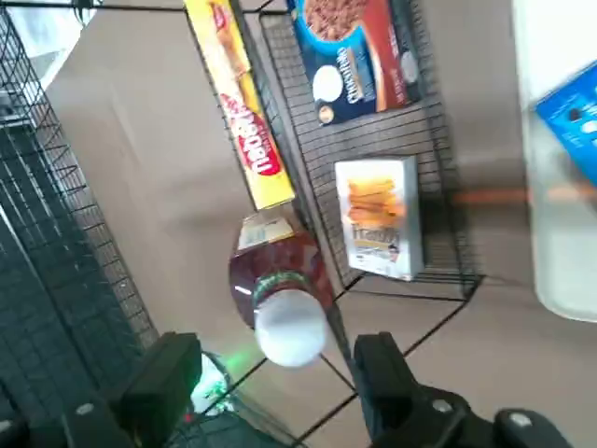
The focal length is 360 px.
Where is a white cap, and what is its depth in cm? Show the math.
Pixel: (291, 328)
Opposite edges: (274, 294), (308, 363)
Size in pixels = √((308 − 274)² + (363 − 294)²) = 77 px
Physical size ≈ 4.3 cm
Depth = focal length × physical size ÷ size in pixels = 360 × 4.3 ÷ 77 = 20.1 cm
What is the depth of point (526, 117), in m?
0.361
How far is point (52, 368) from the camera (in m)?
1.507
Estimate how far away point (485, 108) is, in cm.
38.4
